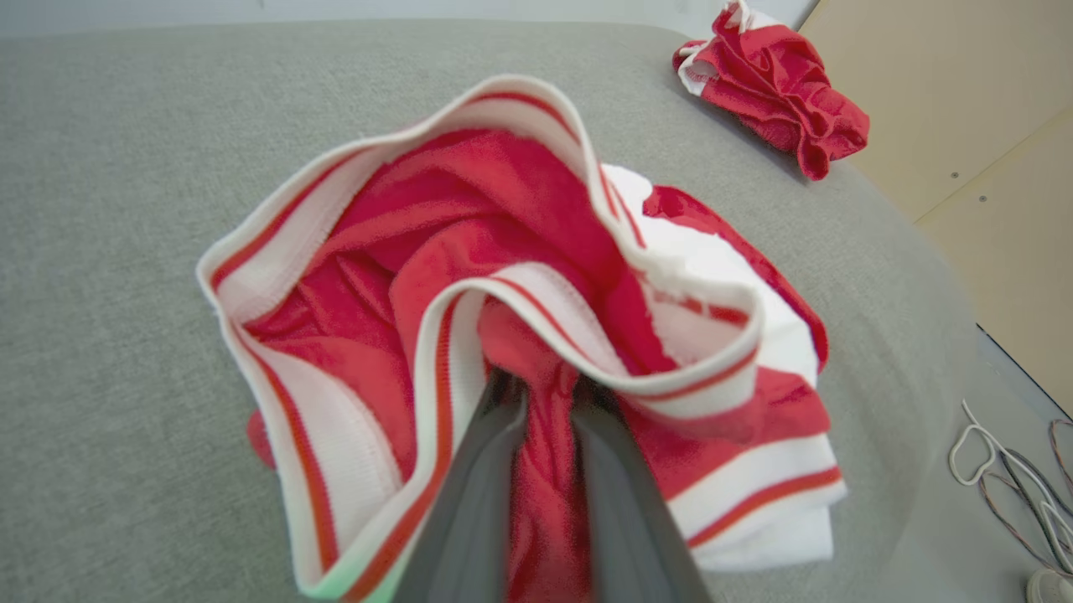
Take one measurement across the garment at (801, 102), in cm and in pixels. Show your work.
True size ≈ 16.4 cm
Endpoints: (711, 39), (863, 147)
Size in the image = √((863 − 711)² + (147 − 39)²) = 186 px
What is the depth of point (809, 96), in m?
0.358
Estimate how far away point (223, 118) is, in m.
0.200
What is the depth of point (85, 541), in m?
0.097
